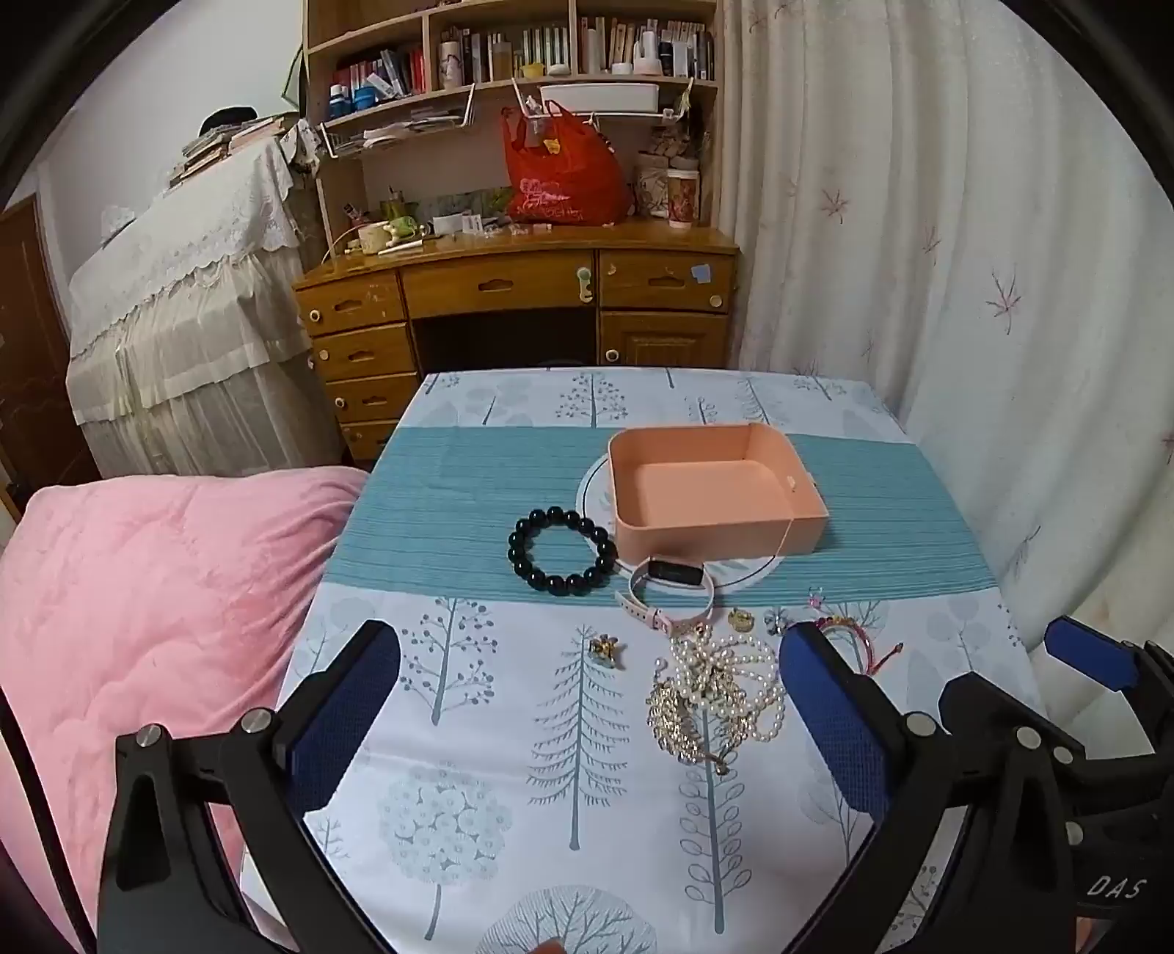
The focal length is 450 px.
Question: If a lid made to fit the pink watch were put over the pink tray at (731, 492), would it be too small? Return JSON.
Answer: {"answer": "yes"}

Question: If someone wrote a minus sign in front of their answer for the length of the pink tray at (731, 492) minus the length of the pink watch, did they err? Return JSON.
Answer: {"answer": "yes"}

